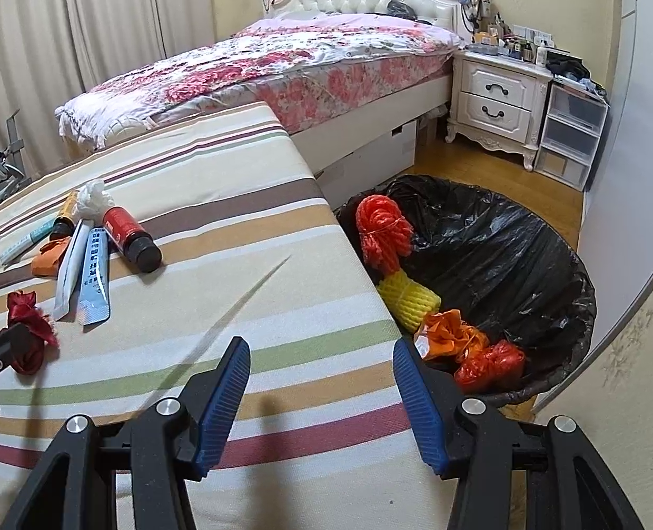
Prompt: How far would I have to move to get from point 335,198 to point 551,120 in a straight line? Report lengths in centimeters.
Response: Best guess: 121.3 centimeters.

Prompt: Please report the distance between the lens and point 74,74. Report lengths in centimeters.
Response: That's 167.1 centimeters.

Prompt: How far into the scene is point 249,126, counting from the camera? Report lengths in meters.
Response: Approximately 0.341 meters.

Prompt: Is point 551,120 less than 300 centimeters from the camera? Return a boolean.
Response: true

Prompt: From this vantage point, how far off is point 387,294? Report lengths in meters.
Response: Roughly 0.339 meters.

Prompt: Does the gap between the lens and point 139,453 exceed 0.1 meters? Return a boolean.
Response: false

